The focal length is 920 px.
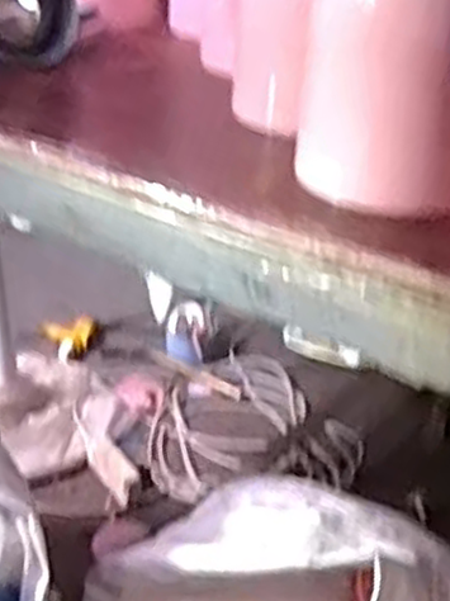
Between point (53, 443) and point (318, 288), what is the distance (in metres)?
1.034

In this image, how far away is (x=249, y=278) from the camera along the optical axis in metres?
0.594

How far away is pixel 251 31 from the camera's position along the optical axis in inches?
29.43

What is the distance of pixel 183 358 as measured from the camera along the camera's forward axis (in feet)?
5.817

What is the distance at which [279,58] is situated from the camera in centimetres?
74.5

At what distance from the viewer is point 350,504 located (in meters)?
1.014

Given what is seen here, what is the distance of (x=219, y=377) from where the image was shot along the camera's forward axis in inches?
68.57

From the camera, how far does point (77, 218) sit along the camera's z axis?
2.211 feet

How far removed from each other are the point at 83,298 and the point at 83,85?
3.134 ft

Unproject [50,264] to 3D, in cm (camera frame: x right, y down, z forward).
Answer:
(-35.0, -7.1, 185.1)

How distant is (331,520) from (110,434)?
2.273 ft

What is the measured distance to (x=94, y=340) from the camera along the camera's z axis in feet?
6.020

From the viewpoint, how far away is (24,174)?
721 millimetres

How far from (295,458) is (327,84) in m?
0.935

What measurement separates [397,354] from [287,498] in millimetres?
508

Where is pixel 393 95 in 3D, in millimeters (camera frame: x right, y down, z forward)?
(101, -121, 590)

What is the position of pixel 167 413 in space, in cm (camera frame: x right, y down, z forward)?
(-9.9, 19.8, 159.6)
